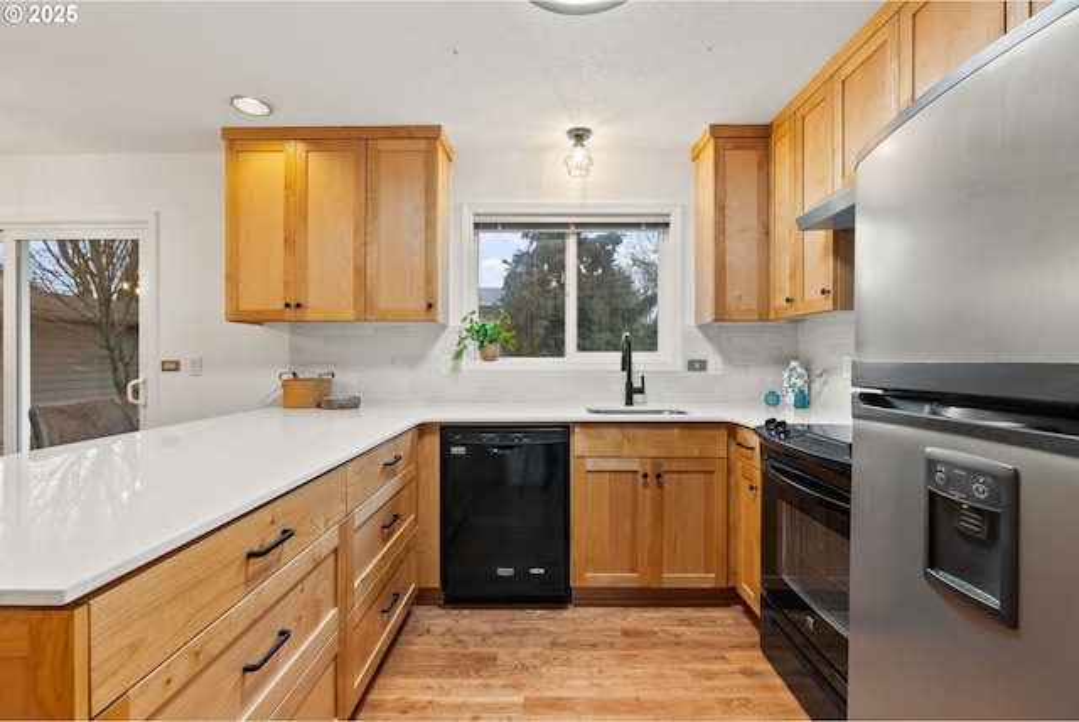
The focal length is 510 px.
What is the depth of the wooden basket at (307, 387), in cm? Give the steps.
Opposite edges: (280, 389), (331, 389)
Physical size ≈ 29.2 cm
Size in the image = 331 - 280 = 51 px
Depth = focal length · physical size / size in the image = 510 · 29.2 / 51 = 292.0 cm
